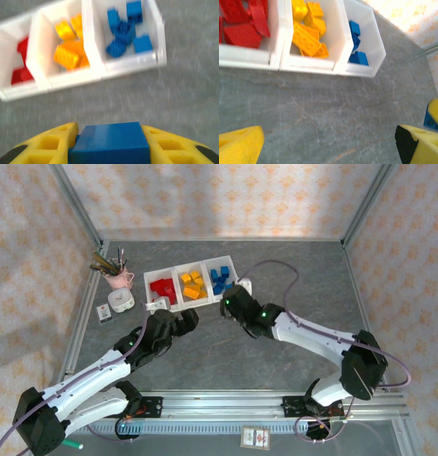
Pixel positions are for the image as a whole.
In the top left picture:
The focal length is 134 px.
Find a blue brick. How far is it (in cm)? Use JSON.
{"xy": [109, 137], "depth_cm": 7.3}
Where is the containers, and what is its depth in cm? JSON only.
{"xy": [129, 63], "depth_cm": 23.6}
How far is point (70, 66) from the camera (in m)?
0.274
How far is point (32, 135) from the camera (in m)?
0.287
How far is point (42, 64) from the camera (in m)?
0.266
